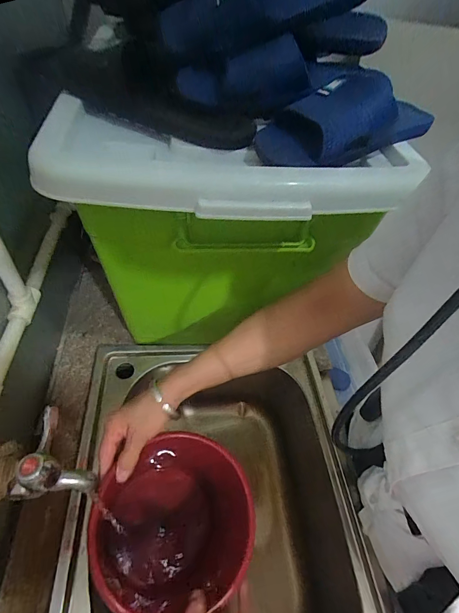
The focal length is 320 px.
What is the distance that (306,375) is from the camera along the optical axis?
1.911 ft

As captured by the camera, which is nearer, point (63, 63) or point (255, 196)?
point (255, 196)

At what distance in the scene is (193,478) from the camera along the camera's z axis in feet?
1.715

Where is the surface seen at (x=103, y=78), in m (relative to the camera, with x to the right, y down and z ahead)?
(-0.163, -0.295, 0.417)

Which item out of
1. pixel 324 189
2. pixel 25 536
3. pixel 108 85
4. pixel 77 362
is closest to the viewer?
pixel 324 189

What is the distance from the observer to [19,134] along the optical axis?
1.605 feet

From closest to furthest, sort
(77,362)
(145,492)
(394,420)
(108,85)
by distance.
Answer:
(394,420) < (108,85) < (145,492) < (77,362)

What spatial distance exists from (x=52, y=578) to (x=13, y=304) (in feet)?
1.099

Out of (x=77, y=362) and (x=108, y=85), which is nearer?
(x=108, y=85)

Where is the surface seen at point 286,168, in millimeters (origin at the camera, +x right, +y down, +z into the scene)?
(57, -138, 323)

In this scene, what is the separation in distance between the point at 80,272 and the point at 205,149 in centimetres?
46.9

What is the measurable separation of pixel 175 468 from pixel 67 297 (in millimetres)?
393

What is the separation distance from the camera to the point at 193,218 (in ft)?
1.056

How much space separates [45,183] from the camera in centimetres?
29.7

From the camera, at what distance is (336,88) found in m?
0.352

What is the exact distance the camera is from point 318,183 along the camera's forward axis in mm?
326

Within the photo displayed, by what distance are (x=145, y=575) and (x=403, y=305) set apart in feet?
1.671

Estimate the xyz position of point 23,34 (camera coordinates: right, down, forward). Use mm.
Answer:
(-235, -311, 368)

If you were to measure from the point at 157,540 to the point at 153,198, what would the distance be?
1.603 feet

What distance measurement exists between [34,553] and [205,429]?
345 mm

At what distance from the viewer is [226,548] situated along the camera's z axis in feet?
1.640

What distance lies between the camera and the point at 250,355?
1.272 ft

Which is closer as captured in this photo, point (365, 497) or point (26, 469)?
point (26, 469)
